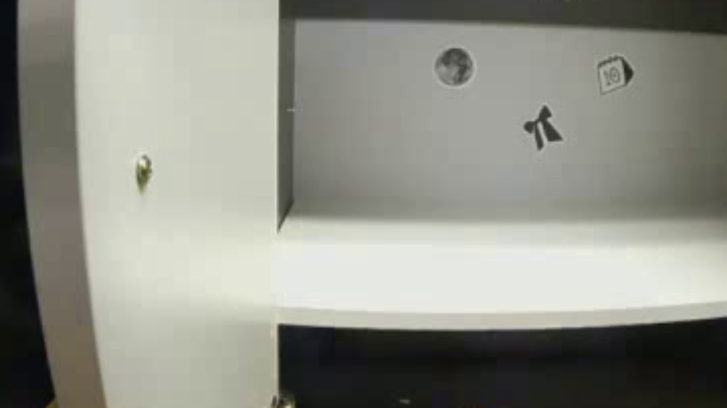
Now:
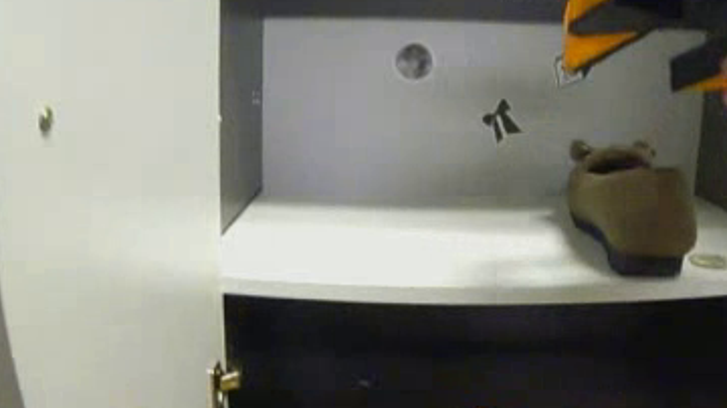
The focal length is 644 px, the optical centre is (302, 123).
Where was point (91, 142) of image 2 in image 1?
[178, 181]
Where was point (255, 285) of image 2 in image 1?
[306, 313]
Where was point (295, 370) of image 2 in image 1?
[332, 390]
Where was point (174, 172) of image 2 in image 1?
[243, 201]
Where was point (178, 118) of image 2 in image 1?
[246, 139]
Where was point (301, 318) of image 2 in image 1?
[333, 333]
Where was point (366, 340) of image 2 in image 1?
[401, 355]
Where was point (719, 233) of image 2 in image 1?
out of view
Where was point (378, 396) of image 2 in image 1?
out of view
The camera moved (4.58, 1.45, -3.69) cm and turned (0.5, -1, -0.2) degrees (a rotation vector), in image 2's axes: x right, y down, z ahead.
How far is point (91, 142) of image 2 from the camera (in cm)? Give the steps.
In image 1: (178, 181)
Lens distortion: too large to triangulate
Estimated depth ~ 24.3 cm
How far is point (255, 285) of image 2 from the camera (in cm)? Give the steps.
In image 1: (306, 313)
Lens distortion: too large to triangulate
Estimated depth ~ 43.1 cm
